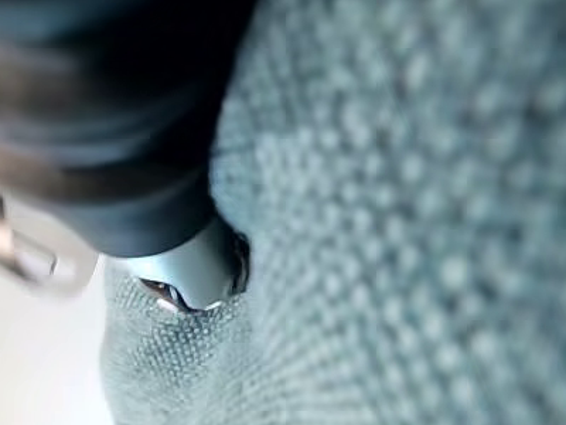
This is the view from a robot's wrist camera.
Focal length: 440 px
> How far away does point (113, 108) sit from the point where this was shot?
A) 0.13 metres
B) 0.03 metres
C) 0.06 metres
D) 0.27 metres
C
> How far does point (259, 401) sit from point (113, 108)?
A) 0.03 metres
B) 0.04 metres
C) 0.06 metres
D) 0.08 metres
C
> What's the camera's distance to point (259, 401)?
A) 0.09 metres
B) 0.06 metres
A
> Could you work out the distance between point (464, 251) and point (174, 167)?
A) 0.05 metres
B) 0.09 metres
A
